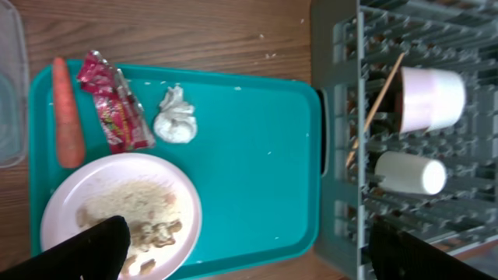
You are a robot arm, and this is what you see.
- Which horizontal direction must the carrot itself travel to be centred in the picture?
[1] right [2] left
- 1
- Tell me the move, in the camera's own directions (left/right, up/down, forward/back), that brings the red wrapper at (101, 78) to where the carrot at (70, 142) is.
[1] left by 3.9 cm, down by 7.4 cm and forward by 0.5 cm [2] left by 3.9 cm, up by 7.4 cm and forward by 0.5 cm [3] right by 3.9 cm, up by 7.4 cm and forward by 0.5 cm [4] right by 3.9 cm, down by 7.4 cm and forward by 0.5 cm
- 1
